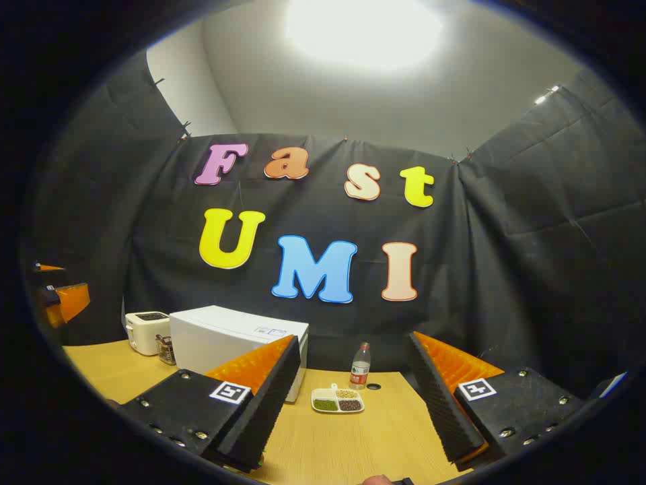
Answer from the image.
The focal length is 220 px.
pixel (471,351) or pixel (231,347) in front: pixel (231,347)
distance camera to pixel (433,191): 0.990 m
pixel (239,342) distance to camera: 0.490 m
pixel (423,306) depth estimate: 0.846 m
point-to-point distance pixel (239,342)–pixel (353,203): 0.793 m
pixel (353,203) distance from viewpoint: 0.979 m
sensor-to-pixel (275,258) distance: 0.912 m
